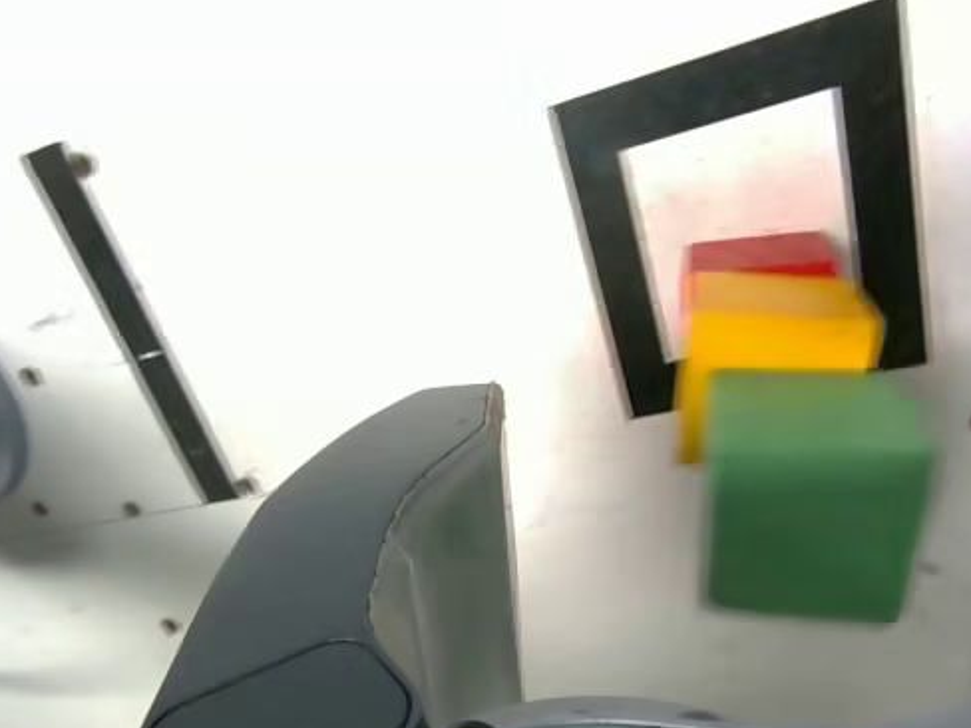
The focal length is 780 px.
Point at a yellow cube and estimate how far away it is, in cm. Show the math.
Location: (755, 323)
Edges: (681, 367), (866, 367)
Size in pixels = 866 - 681 = 185 px
Physical size ≈ 4.0 cm
Depth = focal length * physical size / size in pixels = 780 * 4.0 / 185 = 16.9 cm
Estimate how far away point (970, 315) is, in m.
0.236
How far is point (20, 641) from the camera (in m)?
0.414
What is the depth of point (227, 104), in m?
0.256
